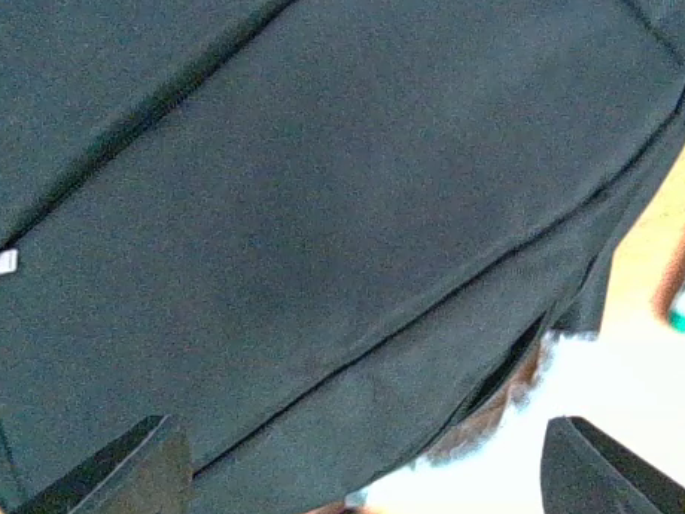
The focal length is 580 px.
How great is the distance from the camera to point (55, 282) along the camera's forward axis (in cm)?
20.7

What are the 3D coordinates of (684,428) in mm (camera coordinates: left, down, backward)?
(-125, 63, -209)

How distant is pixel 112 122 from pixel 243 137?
4.5 cm

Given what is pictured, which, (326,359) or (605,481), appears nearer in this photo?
(605,481)

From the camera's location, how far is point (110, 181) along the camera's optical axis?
0.649 ft

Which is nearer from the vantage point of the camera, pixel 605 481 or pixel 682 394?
pixel 605 481

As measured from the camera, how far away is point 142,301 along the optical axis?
0.638 feet

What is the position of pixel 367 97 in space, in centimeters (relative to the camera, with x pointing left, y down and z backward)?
(-0.8, -4.9, -17.8)

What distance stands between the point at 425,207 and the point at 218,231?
2.58 inches

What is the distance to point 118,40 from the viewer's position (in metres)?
0.19

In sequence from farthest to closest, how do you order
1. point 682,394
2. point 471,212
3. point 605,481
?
1. point 682,394
2. point 471,212
3. point 605,481

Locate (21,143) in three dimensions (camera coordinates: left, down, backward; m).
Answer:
(0.109, -0.039, -0.200)

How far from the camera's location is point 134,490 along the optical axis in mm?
76

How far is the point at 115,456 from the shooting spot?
0.252 ft

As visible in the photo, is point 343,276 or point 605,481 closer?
point 605,481

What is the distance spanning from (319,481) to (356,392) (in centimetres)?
3.4

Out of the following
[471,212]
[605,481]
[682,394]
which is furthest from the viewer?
[682,394]

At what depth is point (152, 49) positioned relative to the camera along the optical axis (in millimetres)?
187

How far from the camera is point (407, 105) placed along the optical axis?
0.18m

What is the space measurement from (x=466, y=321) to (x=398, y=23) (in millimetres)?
93

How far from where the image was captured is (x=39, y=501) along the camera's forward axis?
66 millimetres

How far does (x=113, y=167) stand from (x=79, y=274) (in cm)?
3.9

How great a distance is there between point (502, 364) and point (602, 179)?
6.7 centimetres
